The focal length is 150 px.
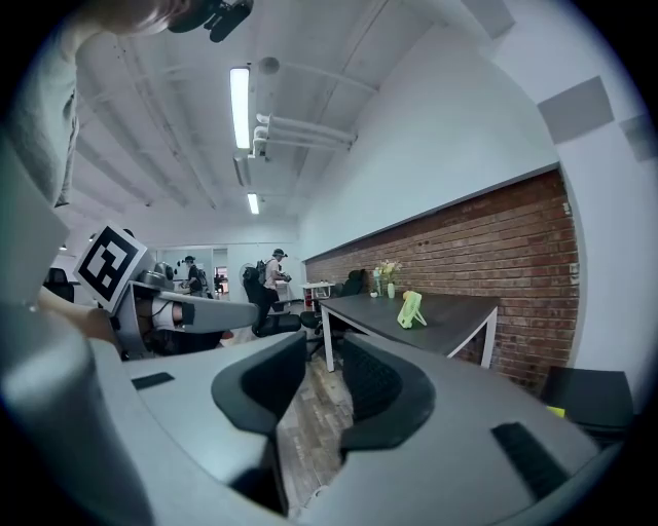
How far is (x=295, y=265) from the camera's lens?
5.391 metres

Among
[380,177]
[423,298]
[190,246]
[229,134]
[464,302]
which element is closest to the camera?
[464,302]

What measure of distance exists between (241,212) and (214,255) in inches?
70.07

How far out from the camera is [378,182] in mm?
1562

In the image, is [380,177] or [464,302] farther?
[380,177]

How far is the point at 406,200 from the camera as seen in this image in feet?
4.113

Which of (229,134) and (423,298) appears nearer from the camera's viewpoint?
(423,298)

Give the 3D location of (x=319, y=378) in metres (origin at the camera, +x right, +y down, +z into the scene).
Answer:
(-0.083, 1.185, 1.321)

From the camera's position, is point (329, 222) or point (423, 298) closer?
point (423, 298)

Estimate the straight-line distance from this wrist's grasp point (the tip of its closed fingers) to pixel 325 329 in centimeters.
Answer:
150.0

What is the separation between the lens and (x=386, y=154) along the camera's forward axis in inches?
55.15

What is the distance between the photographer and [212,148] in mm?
2246

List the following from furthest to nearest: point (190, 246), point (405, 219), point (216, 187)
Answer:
point (190, 246) > point (216, 187) > point (405, 219)

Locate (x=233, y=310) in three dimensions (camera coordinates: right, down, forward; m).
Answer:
(-0.088, 0.048, 0.129)

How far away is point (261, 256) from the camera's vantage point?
5059 mm

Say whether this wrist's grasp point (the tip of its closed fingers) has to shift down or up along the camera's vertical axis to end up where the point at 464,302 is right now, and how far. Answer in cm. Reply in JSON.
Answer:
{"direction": "down", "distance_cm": 22.0}

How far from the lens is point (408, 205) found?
1240mm

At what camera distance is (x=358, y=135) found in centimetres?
180.2

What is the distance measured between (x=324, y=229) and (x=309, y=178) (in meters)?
1.321

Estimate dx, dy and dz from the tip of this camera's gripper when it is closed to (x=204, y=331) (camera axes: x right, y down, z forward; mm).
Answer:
(-103, 11, 3)

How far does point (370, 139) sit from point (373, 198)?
778 millimetres

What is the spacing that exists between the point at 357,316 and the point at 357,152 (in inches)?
82.23

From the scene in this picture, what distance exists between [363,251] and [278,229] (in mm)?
3987

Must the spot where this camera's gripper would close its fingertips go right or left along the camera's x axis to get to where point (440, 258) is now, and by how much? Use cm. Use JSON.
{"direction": "right", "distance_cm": 94.1}

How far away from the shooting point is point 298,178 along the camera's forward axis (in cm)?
331.2

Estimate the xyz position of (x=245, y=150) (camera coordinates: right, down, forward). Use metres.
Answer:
(-1.274, -1.694, 1.943)

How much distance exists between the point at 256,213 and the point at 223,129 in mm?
2639
